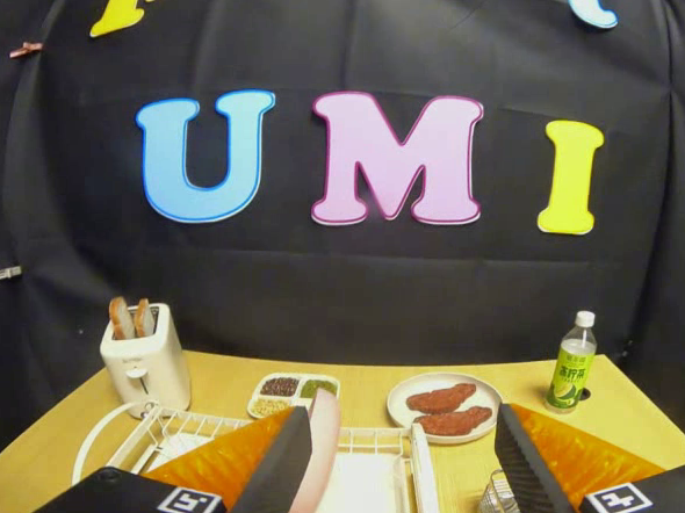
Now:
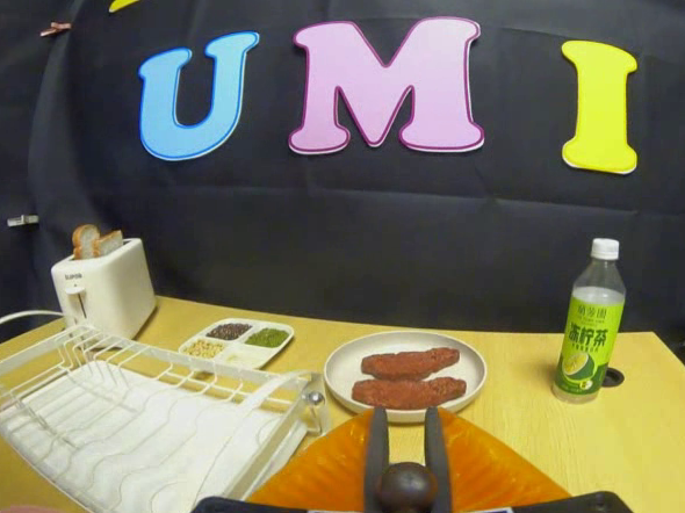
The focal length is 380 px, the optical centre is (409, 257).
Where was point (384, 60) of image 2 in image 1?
[400, 138]
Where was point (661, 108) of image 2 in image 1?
[617, 176]
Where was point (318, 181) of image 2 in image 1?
[337, 248]
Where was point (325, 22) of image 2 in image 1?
[344, 91]
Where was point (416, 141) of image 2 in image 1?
[425, 215]
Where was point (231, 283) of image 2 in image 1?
[251, 336]
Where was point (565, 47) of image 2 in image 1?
[549, 126]
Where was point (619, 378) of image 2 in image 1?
[588, 394]
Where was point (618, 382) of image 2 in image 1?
[587, 396]
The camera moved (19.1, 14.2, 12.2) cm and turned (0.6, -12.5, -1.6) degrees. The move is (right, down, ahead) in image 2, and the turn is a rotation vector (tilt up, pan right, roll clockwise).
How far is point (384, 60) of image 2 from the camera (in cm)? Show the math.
Match in image 1: (400, 138)
Lens distortion: too large to triangulate
Estimated depth: about 61.1 cm
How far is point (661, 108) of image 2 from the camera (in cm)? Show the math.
Match in image 1: (617, 176)
Lens distortion: too large to triangulate
Estimated depth: about 59.5 cm
